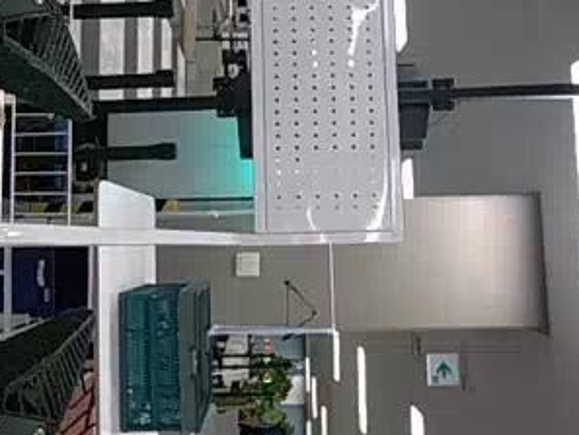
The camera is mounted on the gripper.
Of the point at column 127, row 276 and the point at column 449, row 391, which sits deeper in the scene? Answer in a sentence.
Answer:
Comparing the point at column 449, row 391 and the point at column 127, row 276, the more distant object is the point at column 449, row 391.
Looking at this photo, what's the depth of the point at column 529, row 139? (Unit: m) Answer in a sentence.
Answer:
Relative to the camera, the point at column 529, row 139 sits at a depth of 2.46 metres.
Which is farther away in this picture, the point at column 455, row 67 or the point at column 217, row 274? Answer in a sentence.
Answer:
Looking at the point at column 455, row 67 and the point at column 217, row 274, the one further back is the point at column 455, row 67.
How far back from the lens is the point at column 527, row 414? (Unit: m) Answer in a sentence.
Answer:
The depth at the point at column 527, row 414 is 2.37 metres.
How much distance separates the camera from the point at column 270, row 297? (Unit: m) Answer in a sentence.
Answer:
Judging by eye, the point at column 270, row 297 is 2.20 metres from the camera.
distance the point at column 449, row 391 and the point at column 270, row 297
(Unit: m) Answer in a sentence.
Answer:
The direct distance between the point at column 449, row 391 and the point at column 270, row 297 works out to 1.74 metres.
What's the length of the vector from the point at column 527, row 414 to the point at column 529, row 139? (Unit: m) Answer in a sentence.
Answer:
Between the point at column 527, row 414 and the point at column 529, row 139, the distance is 1.50 metres.
